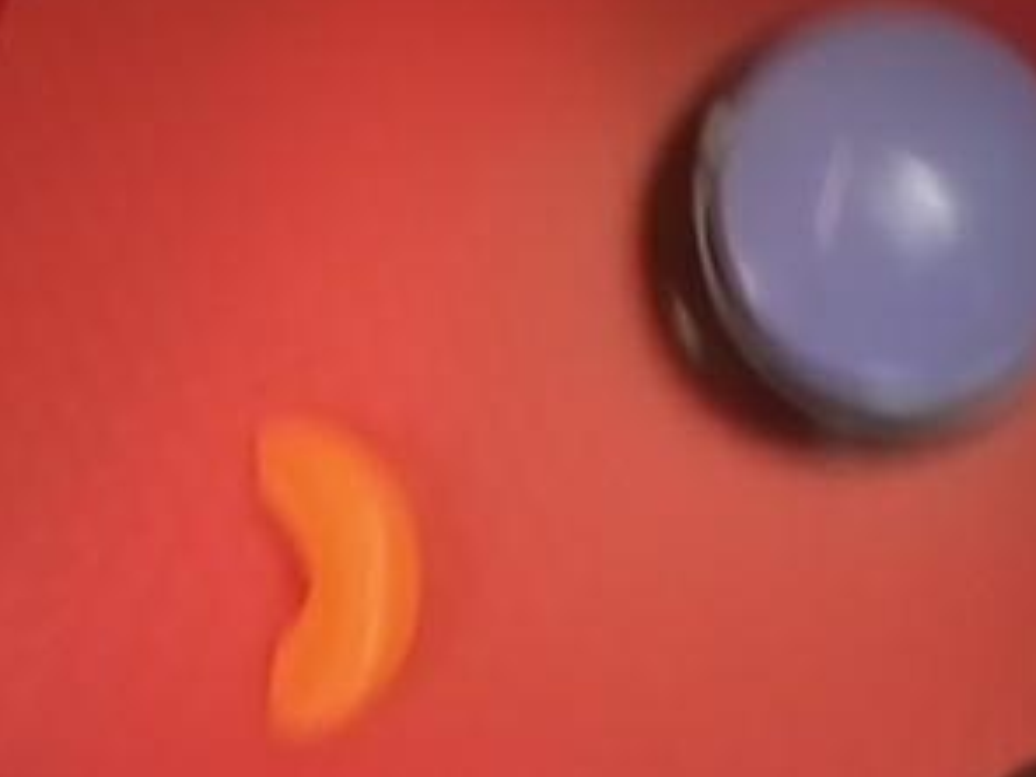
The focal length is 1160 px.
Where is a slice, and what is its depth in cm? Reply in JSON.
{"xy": [330, 572], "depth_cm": 22.2}
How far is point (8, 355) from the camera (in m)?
0.223
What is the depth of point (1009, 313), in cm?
21.0
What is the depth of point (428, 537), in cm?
23.1
